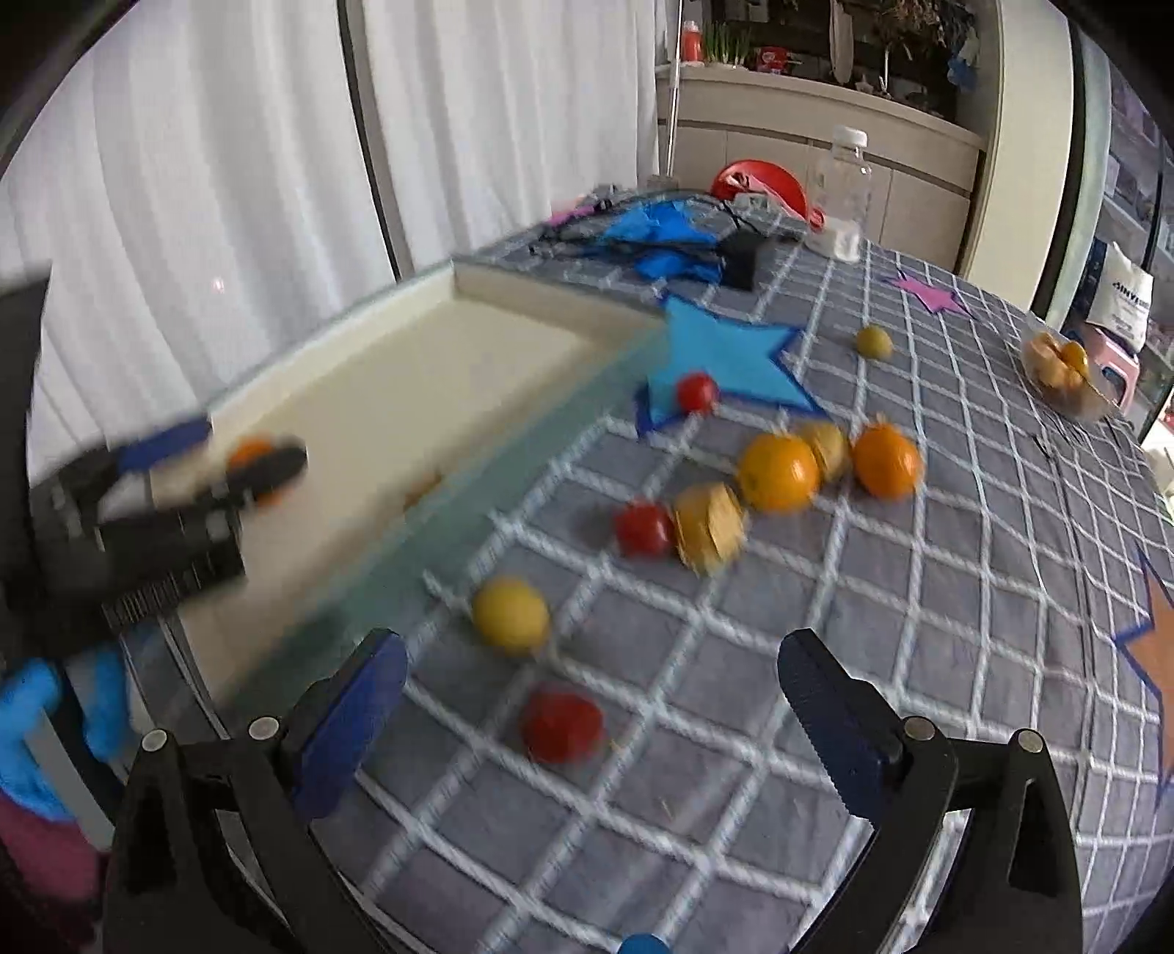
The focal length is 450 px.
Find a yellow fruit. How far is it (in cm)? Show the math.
Pixel: (511, 613)
Opposite edges: (469, 616), (551, 616)
Apparent size = 551 - 469 = 82 px
Real size ≈ 2.8 cm
Depth = focal length × real size / apparent size = 450 × 2.8 / 82 = 15.4 cm
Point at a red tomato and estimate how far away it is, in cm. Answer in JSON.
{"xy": [562, 727], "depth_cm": 12.1}
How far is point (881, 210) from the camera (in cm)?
102.7
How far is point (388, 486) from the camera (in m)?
0.205
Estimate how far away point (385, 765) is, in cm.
12.6
